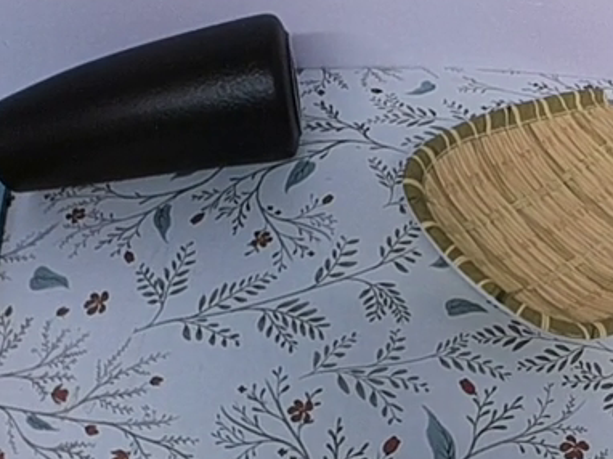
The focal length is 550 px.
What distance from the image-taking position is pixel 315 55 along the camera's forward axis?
0.444 meters

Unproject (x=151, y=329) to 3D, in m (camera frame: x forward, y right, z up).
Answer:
(0.297, -0.088, -0.055)

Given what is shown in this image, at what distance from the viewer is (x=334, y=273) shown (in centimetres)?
31.3

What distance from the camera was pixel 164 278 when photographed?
1.052 feet

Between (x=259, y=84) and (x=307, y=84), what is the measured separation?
0.136 meters

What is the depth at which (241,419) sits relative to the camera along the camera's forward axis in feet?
0.849

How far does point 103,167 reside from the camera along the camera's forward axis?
1.125 feet

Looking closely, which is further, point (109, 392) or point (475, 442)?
point (109, 392)

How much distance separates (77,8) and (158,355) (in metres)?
0.303

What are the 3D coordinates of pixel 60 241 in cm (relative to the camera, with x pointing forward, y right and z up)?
(34.8, -16.8, -0.5)

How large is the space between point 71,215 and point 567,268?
0.326 meters

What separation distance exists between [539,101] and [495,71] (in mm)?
99

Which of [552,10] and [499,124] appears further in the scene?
[552,10]

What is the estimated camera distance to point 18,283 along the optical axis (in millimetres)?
328

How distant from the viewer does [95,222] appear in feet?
1.167

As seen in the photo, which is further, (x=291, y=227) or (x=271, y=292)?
(x=291, y=227)

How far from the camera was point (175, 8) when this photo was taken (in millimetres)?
414

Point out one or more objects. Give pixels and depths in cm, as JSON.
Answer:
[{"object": "wicker basket", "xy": [565, 206], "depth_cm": 32.4}]
